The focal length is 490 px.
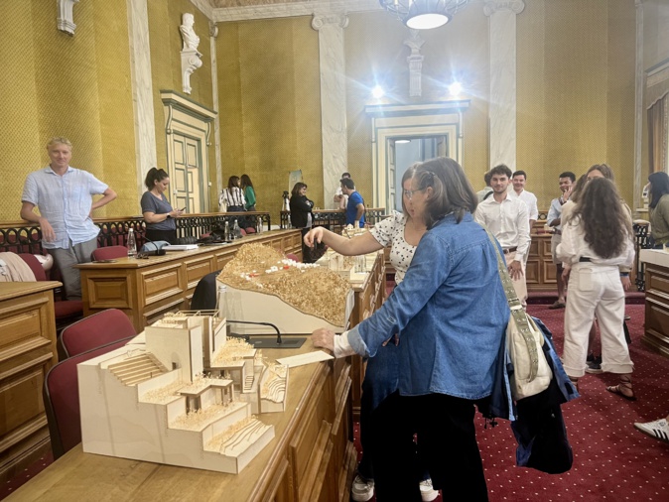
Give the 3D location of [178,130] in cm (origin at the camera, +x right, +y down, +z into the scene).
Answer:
(-309, -238, 964)

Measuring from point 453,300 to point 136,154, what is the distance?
772 cm

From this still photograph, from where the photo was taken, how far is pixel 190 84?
1022cm

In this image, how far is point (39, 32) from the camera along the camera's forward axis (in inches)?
248

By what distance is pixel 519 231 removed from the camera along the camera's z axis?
4438mm

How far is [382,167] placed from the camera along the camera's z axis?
11.6 m

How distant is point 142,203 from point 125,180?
11.2ft

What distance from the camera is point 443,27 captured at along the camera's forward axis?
1090 centimetres

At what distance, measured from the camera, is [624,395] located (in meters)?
3.41

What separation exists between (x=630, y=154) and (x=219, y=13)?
9830 mm

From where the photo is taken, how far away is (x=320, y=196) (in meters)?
11.7

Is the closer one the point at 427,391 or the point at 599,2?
the point at 427,391

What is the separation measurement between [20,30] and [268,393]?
268 inches

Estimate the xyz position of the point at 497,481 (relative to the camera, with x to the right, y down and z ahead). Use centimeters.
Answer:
(82, 116, 246)

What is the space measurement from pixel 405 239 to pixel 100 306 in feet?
8.00

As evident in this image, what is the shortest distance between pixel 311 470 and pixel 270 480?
1.59ft

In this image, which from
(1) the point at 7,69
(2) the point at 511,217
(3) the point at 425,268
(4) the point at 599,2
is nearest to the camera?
(3) the point at 425,268

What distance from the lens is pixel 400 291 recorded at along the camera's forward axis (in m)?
1.59

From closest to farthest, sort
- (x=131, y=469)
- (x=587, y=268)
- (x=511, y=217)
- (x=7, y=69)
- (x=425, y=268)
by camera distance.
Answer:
(x=131, y=469)
(x=425, y=268)
(x=587, y=268)
(x=511, y=217)
(x=7, y=69)

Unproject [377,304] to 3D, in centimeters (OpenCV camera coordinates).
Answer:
(41, 51, 464)

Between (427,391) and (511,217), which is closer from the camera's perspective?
(427,391)

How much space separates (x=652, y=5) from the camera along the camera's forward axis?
9820 mm
